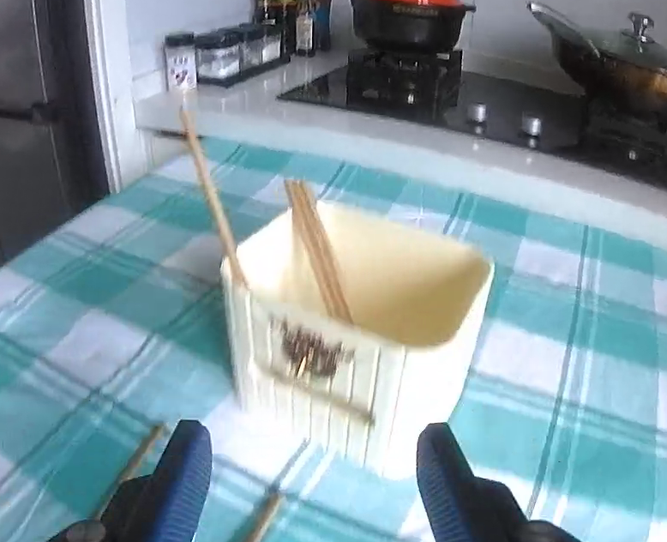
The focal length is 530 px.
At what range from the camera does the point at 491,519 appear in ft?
0.27

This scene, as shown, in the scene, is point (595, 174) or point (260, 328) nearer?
point (260, 328)

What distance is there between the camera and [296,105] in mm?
854

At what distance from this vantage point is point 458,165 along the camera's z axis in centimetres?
69.3

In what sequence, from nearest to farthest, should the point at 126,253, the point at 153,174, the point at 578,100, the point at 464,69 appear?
1. the point at 126,253
2. the point at 153,174
3. the point at 578,100
4. the point at 464,69

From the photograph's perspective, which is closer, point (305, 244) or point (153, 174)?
point (305, 244)

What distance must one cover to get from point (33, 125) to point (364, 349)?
0.99 m

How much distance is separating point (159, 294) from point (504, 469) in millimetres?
365

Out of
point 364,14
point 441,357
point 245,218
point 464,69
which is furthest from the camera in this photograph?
point 464,69

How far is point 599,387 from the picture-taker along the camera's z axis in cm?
42.5

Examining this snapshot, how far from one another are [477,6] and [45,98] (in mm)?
952

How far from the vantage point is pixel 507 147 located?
732 millimetres

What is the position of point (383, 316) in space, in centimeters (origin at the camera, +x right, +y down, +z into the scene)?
(4.0, 3.6, 42.4)

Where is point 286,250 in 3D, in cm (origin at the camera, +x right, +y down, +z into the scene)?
(-3.5, -1.5, 40.0)

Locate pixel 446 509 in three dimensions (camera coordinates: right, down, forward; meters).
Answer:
(0.023, 0.047, 0.095)

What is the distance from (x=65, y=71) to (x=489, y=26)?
0.91m

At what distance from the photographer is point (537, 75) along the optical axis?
1083 millimetres

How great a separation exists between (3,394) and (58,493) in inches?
5.04

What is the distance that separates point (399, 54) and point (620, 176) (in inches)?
18.24

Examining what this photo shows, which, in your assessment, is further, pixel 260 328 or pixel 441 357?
pixel 260 328

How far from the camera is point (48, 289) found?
1.688ft

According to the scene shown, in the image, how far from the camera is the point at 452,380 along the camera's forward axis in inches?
13.02

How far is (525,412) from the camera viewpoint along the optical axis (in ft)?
1.33
